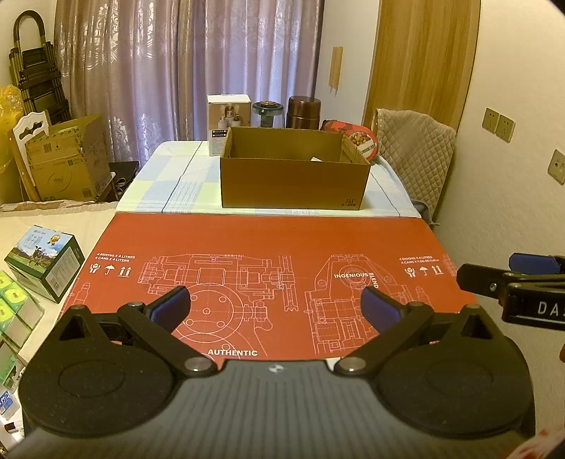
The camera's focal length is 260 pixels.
Operator: Out of the spot at <95, 137> and the quilted chair located at <415, 148>, which one is the farther away?
Robot: The spot at <95, 137>.
Operator: Out of the open brown cardboard box located at <295, 184> and the green-lidded jar located at <268, 113>, which one is the farther away?
Robot: The green-lidded jar.
Operator: Out of the red printed cardboard sheet located at <268, 254> and the white carton located at <228, 115>, which one is the farther away?
Robot: The white carton.
Operator: Out of the brown canister located at <304, 111> and the spot at <171, 242>, which one is the farther away?
Robot: The brown canister located at <304, 111>.
Operator: Out of the spot at <221, 179> and the spot at <450, 110>, which one is the farther away?
Robot: The spot at <450, 110>.
Operator: Out of the spot at <462, 359> and the spot at <482, 130>, which one is the farther away?
Robot: The spot at <482, 130>.
